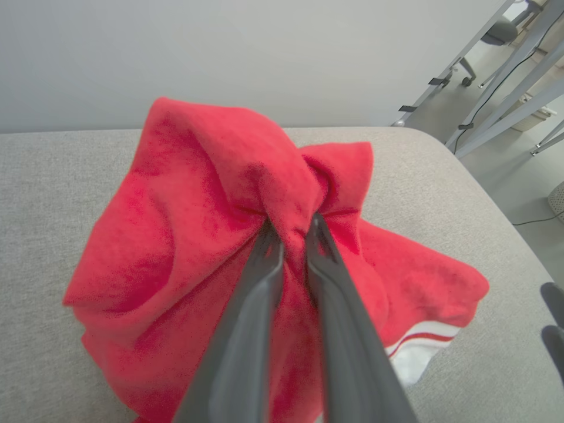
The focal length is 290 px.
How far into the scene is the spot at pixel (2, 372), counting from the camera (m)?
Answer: 0.163 m, roughly.
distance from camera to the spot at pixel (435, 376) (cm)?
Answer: Its depth is about 28.8 cm.
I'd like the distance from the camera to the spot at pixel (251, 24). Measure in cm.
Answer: About 42.1 cm.
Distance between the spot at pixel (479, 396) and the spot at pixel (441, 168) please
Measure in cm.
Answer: Estimated: 40.0 cm.
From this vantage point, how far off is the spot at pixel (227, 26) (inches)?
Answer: The spot at pixel (227, 26) sits about 16.2 in away.
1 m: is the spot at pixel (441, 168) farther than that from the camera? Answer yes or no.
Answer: no
